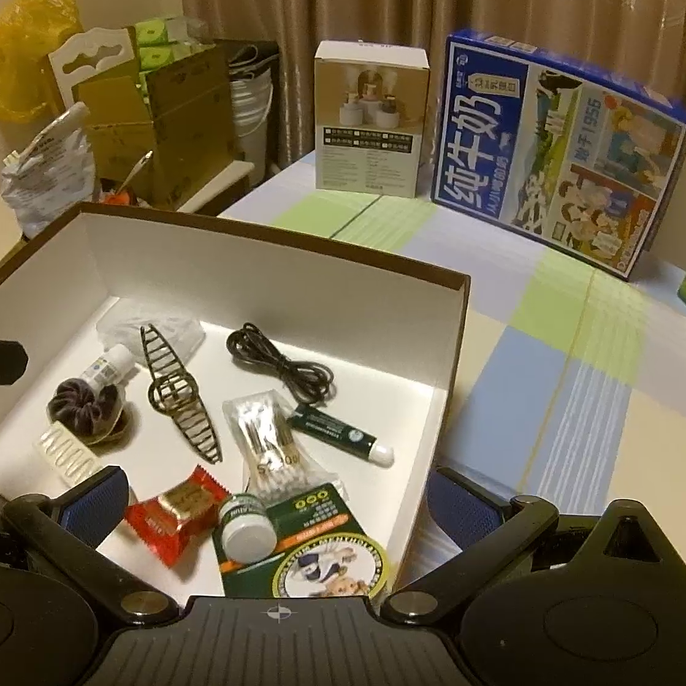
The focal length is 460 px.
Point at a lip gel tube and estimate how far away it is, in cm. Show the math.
Position in the image: (308, 419)
Endpoints: (293, 413), (394, 457)
Size in pixels = √((394 − 293)² + (457 − 413)²) = 110 px
Real size ≈ 8.3 cm
Depth = focal length × real size / size in pixels = 460 × 8.3 / 110 = 34.7 cm
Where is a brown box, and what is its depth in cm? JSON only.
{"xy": [189, 132], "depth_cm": 114.2}
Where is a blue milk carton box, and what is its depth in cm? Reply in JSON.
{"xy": [553, 148], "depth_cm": 40.2}
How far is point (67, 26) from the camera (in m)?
1.030
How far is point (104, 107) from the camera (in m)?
0.988
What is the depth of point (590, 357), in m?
0.377
